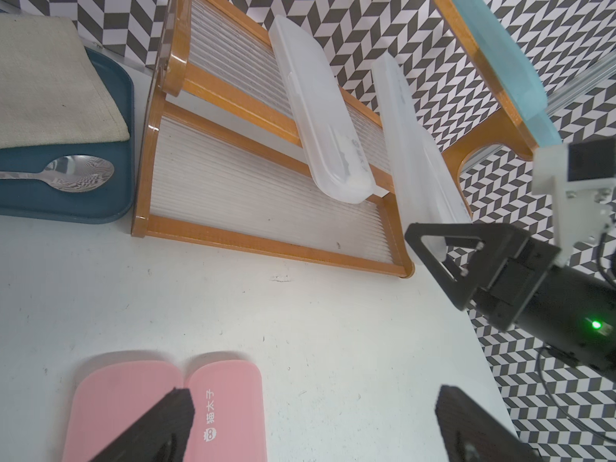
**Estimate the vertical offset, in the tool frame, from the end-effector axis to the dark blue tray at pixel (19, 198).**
Go 2.2 centimeters up.

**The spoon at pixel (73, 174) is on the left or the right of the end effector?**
Left, that's it.

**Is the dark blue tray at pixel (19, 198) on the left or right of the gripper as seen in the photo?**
Easy: left.

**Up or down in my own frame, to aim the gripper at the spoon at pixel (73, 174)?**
Shift up.

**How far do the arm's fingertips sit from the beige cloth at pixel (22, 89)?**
Estimated at 35.8 centimeters.

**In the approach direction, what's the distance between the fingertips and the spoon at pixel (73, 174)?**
18.4 centimeters in the pointing direction.

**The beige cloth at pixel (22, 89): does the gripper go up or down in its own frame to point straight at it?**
Go up.

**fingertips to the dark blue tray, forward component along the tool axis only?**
Still 15.5 centimeters.

